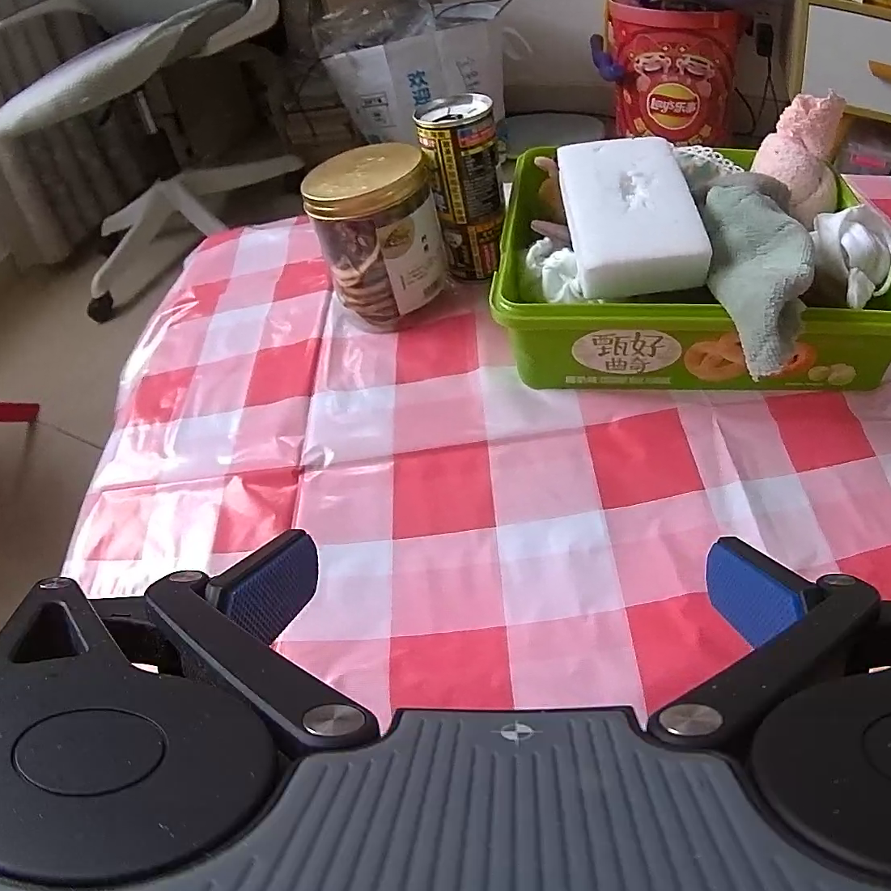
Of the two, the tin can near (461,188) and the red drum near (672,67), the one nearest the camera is the tin can.
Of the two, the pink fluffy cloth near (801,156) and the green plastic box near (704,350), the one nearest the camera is the green plastic box.
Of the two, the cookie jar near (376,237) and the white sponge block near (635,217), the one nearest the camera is the white sponge block.
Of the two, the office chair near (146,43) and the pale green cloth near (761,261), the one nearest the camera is the pale green cloth.
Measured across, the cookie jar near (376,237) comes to 0.079 m.
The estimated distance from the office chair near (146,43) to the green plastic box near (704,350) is 0.980 m.
